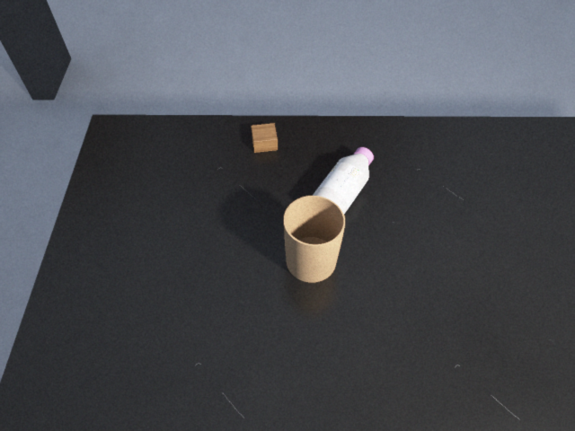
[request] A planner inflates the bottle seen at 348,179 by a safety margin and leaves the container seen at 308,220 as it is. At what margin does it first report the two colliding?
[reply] 0.031 metres.
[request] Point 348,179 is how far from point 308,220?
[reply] 0.094 metres.
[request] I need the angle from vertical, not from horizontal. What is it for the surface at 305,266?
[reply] 2 deg.
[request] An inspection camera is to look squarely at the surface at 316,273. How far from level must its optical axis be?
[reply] 2 deg.
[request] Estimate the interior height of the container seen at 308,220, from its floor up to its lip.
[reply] 0.093 metres.
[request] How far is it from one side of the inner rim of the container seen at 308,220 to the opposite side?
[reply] 0.074 metres.
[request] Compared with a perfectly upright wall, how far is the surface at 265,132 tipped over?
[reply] 90 deg.
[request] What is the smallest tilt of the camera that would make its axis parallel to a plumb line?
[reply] 36 deg.
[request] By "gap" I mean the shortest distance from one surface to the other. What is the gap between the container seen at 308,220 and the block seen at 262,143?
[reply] 0.184 metres.
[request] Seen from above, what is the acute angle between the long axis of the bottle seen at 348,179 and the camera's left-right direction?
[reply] 58 deg.
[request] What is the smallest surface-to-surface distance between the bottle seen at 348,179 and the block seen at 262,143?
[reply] 0.111 metres.
